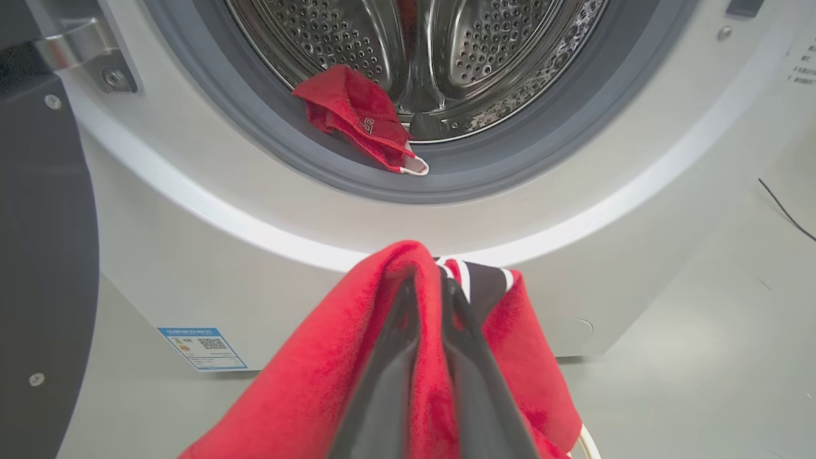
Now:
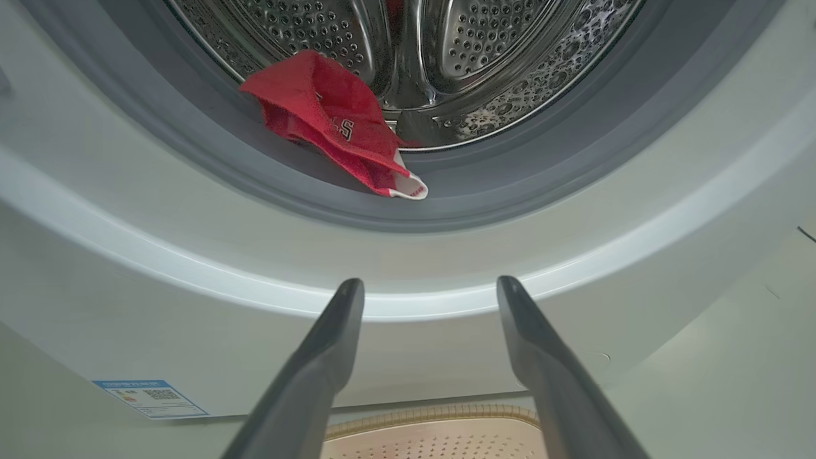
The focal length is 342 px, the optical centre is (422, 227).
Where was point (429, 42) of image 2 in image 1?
[438, 55]
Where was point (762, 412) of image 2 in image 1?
[746, 391]
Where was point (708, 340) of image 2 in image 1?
[698, 326]
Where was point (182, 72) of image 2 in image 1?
[256, 81]
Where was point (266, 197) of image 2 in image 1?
[310, 172]
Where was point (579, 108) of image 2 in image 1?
[547, 107]
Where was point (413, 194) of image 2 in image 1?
[418, 171]
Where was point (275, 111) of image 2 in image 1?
[316, 110]
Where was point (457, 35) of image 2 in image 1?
[463, 48]
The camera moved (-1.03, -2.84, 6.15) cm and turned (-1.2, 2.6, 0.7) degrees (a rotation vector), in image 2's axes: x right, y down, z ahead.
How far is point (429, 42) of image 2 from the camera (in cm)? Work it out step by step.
Match in image 1: (438, 55)
Lens distortion: small
Without the rotation = (438, 55) rotated by (1.2, -2.6, -0.7) degrees = (420, 46)
Parallax in x = 420 − 429 = -9 px, too small to triangulate
Depth by eye ≈ 41.8 cm
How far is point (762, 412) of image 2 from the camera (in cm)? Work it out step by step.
Match in image 1: (746, 391)
Lens distortion: too large to triangulate
Depth by eye ≈ 43.3 cm
